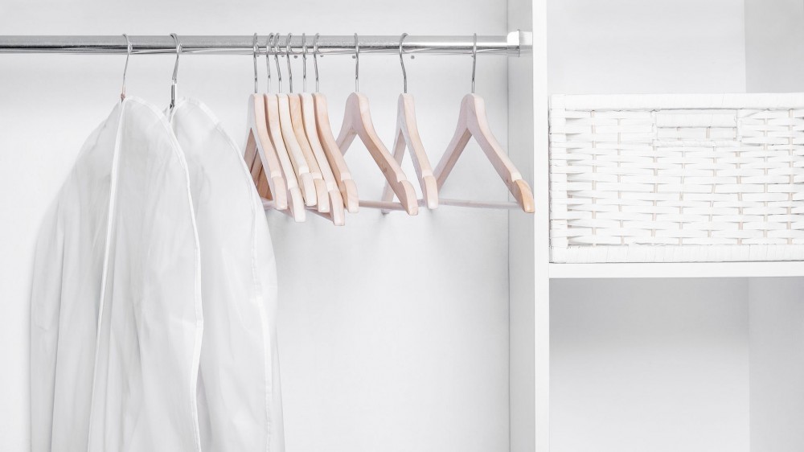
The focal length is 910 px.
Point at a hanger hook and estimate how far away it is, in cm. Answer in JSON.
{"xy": [175, 71], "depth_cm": 129.2}
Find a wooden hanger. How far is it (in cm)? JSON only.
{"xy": [281, 148], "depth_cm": 121.3}
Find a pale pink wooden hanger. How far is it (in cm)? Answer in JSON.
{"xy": [374, 143], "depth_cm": 123.1}
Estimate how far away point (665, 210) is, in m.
1.24
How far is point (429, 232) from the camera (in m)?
1.51
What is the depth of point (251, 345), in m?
1.15
